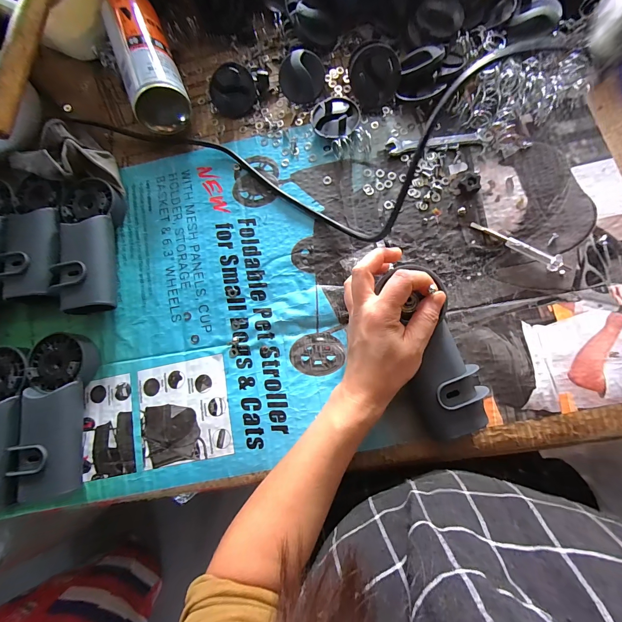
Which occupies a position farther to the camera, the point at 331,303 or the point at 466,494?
the point at 331,303

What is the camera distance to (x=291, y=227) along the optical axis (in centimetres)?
35.7

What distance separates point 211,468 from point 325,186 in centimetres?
33.6

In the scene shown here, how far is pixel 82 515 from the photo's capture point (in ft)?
3.403

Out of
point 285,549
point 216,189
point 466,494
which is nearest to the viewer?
point 285,549

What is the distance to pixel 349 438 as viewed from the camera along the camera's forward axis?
0.259 metres

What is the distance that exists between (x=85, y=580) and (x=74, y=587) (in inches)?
0.98

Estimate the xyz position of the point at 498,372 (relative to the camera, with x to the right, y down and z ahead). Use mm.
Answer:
(193, 63, 314)

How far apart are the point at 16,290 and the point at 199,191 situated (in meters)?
0.230

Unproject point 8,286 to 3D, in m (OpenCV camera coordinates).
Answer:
(-0.333, -0.027, 0.338)

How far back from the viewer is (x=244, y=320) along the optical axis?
0.346 metres

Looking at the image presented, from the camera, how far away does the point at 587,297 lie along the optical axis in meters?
0.321

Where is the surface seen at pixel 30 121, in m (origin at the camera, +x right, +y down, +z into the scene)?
(-0.371, -0.251, 0.406)

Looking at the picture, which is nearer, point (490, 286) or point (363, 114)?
point (490, 286)

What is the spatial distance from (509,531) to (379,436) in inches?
5.12

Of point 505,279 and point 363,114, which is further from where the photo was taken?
point 363,114

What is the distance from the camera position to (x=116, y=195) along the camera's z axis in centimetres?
37.1

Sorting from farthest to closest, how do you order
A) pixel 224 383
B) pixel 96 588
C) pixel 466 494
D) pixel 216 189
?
pixel 96 588, pixel 216 189, pixel 224 383, pixel 466 494

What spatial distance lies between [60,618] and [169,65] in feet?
3.954

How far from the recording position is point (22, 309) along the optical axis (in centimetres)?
36.2

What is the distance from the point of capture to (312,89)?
14.86 inches

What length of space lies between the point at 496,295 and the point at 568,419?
0.449 feet

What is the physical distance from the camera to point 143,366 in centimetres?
34.5
